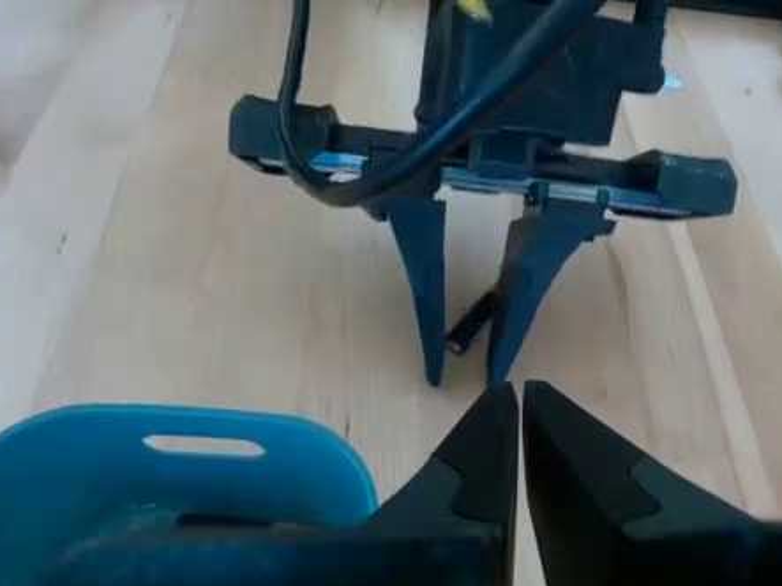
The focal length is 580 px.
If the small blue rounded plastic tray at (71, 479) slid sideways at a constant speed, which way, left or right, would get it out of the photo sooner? Left.
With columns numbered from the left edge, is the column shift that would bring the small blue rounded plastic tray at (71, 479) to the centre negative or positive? Positive.
